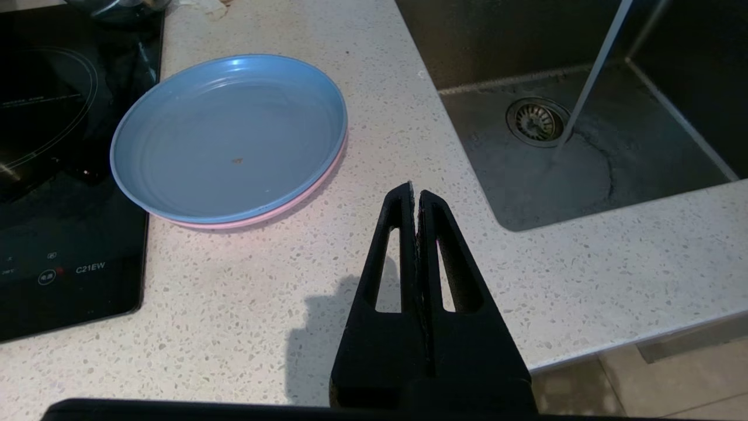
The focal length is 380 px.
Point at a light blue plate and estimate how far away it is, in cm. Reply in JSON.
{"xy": [228, 137], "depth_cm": 33.7}
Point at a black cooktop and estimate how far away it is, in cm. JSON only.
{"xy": [53, 147], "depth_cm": 33.9}
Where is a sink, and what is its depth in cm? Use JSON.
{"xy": [584, 176], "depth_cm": 61.6}
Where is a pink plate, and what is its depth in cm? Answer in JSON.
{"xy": [280, 211], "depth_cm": 28.9}
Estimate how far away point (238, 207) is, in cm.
29.6
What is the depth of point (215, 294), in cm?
28.2
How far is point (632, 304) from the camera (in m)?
0.27
